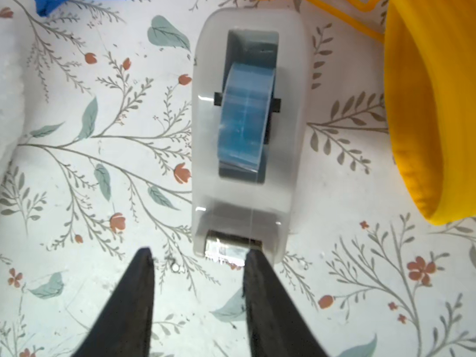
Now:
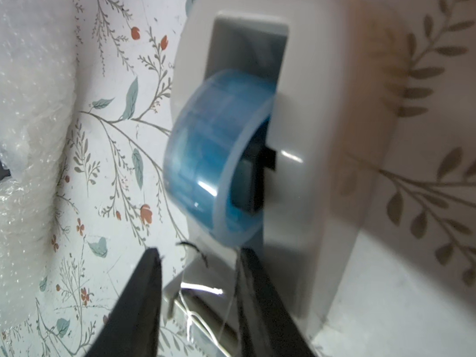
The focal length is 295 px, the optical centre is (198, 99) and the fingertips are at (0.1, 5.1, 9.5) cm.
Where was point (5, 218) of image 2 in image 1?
out of view
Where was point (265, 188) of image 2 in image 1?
[271, 127]
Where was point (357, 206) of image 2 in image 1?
[301, 141]
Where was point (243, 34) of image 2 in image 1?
[239, 41]
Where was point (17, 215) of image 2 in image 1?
out of view
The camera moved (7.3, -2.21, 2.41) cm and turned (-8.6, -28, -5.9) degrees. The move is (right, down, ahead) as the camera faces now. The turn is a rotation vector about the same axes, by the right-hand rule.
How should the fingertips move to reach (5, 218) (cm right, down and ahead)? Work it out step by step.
Same point in image 1: out of view, so can't triangulate
Depth by eye ≈ 22.0 cm
Right of the camera ≈ -14.5 cm
Down from the camera ≈ 8.3 cm
From the fingertips = (right, down, depth) - fingertips = (-14.5, 8.3, 22.0) - (0.1, 5.1, 9.5) = (-14.6, 3.2, 12.5) cm
If I closed now, would that point be between the fingertips? no
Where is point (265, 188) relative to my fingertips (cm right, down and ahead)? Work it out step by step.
Same point in image 1: (271, 127)
Lens distortion: small
Corrected for the turn = (271, 127) rotated by (8.6, 28, 5.9) degrees = (459, 102)
Disparity in x = 459 - 265 = 194 px
Pixels from centre = 459 - 198 = 261 px
Depth = (focal length * move right - pixels from centre * move ahead) / disparity = (295 * 7.3 - 261 * 2.41) / 194 = (2153.5 - 629.01) / 194 = 1524.49 / 194 = 7.9 cm
Right of the camera ≈ 1.8 cm
Down from the camera ≈ 2.2 cm
From the fingertips = (right, down, depth) - fingertips = (1.8, 2.2, 7.9) - (0.1, 5.1, 9.5) = (1.7, -2.9, -1.6) cm
If I closed now, would that point be between the fingertips? no
